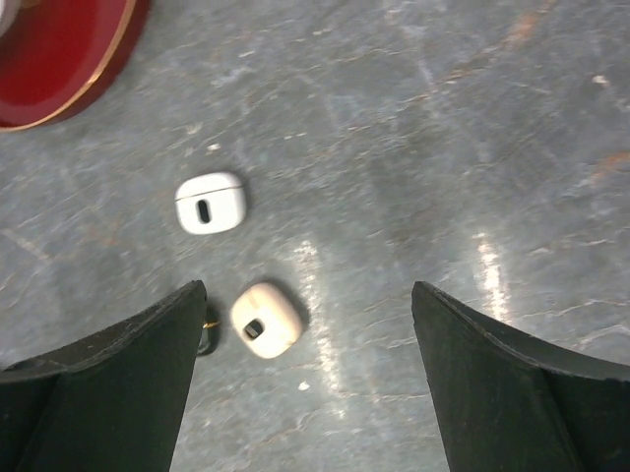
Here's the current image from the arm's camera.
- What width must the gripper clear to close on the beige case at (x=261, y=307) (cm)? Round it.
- 5 centimetres
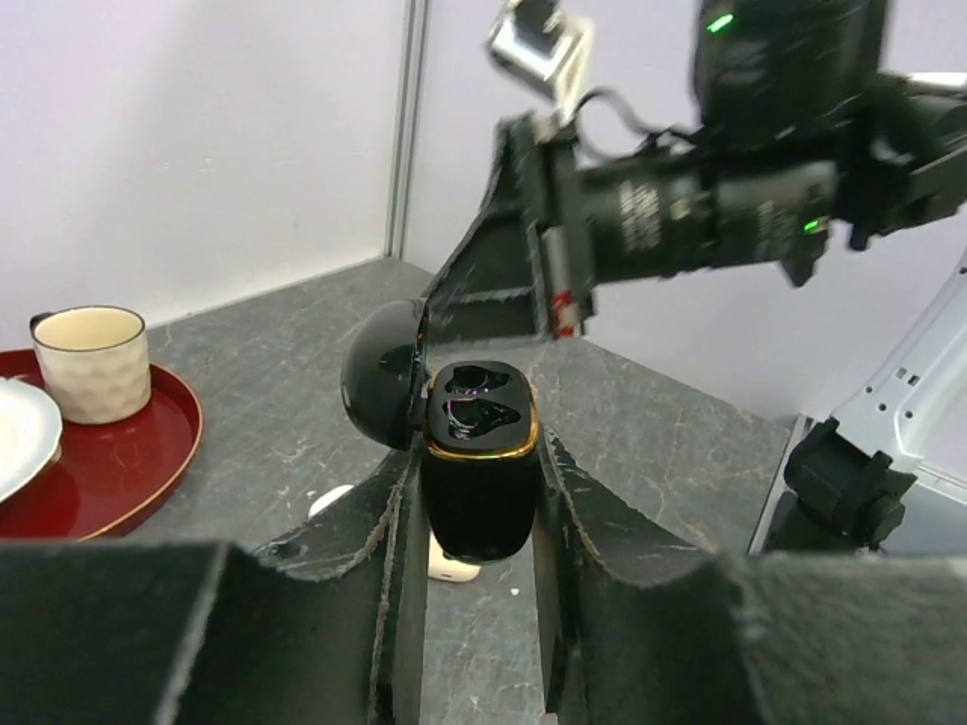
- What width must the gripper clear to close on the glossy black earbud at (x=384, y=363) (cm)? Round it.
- 2 centimetres
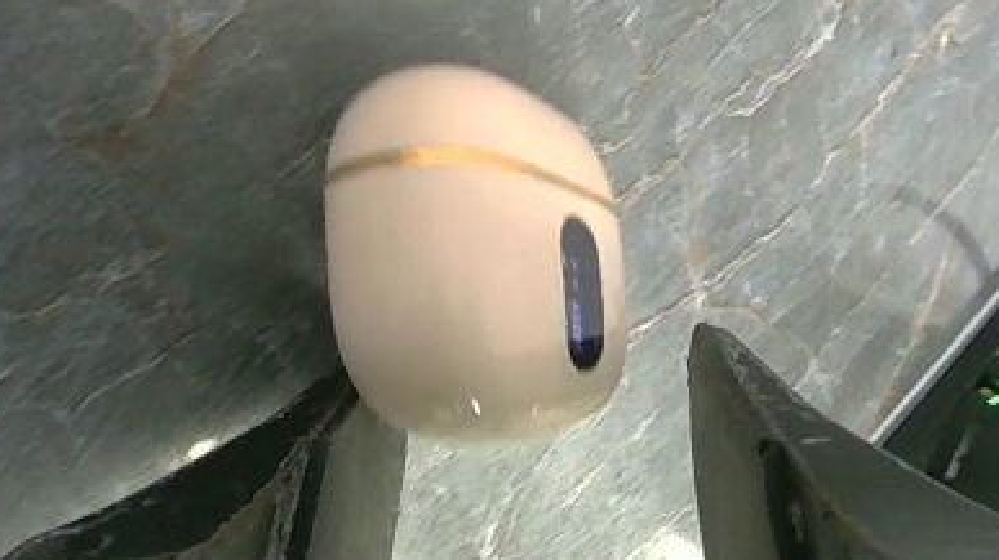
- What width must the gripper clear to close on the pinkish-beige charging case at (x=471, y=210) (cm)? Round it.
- 4 centimetres
